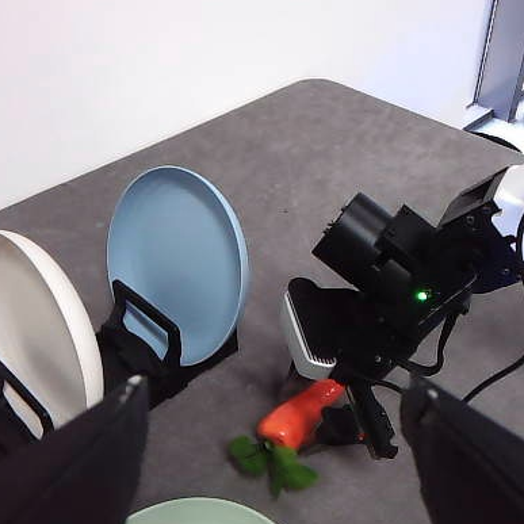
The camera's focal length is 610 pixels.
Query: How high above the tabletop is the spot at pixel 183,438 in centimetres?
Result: 0.0 centimeters
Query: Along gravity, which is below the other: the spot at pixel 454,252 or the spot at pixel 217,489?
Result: The spot at pixel 217,489
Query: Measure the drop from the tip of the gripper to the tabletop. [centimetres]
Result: 39.5 centimeters
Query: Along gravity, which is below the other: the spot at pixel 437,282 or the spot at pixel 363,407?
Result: The spot at pixel 363,407
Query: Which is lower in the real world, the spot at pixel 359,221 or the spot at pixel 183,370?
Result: The spot at pixel 183,370
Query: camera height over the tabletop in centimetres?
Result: 50.1 centimeters
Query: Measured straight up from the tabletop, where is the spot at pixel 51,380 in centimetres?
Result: 6.5 centimeters
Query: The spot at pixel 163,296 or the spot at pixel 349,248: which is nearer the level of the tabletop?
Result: The spot at pixel 163,296
